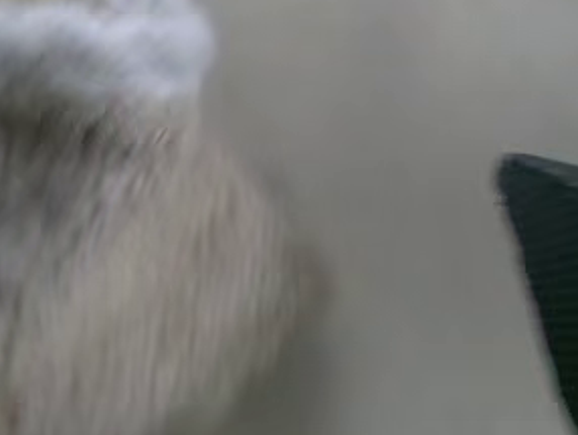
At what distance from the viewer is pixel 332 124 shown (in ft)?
0.540

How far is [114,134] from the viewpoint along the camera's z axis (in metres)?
0.105

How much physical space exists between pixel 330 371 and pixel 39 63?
67 millimetres

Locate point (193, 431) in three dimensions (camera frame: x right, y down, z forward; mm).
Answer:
(-14, 29, 114)

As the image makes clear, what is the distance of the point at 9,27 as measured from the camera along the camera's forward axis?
9.2 centimetres

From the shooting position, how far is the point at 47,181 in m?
0.100

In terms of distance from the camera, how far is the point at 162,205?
11.2 centimetres

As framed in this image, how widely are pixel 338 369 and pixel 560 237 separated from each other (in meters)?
0.047

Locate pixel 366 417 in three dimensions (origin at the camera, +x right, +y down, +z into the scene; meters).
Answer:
(0.011, 0.030, 0.130)

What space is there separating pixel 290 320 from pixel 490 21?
11.3 cm

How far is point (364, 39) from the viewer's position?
0.186m

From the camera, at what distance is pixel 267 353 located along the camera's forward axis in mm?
124

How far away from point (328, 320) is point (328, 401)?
1.3cm

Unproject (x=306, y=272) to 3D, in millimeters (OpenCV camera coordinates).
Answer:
(2, 9, 136)

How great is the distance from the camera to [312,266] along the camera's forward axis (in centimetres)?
13.8

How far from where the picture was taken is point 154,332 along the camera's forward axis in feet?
0.356
